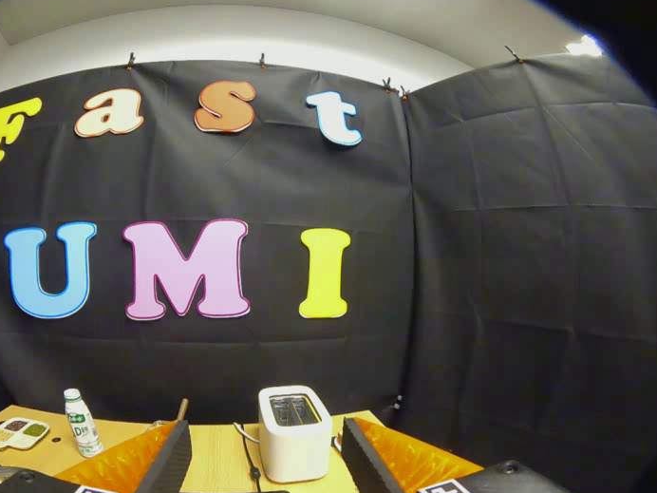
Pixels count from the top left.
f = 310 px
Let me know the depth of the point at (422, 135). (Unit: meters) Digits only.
1.215
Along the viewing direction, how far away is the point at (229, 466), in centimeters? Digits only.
47.6
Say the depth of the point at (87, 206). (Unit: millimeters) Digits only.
717
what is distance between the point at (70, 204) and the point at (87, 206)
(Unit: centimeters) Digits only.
6.6
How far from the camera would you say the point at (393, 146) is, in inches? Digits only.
48.4
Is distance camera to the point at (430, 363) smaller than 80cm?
Nope.
